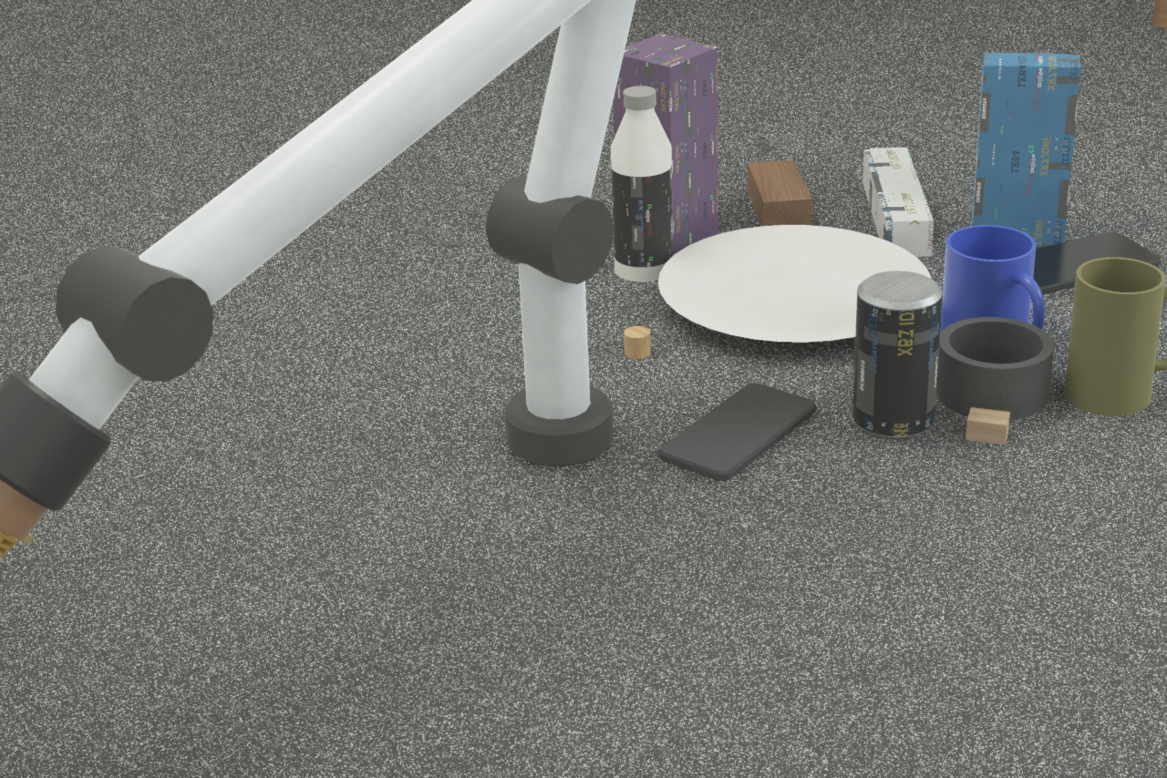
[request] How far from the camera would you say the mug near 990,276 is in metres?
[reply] 1.6 m.
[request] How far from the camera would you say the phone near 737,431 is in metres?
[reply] 1.5 m.
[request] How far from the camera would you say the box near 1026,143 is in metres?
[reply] 1.7 m.
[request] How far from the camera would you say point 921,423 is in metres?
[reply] 1.5 m.
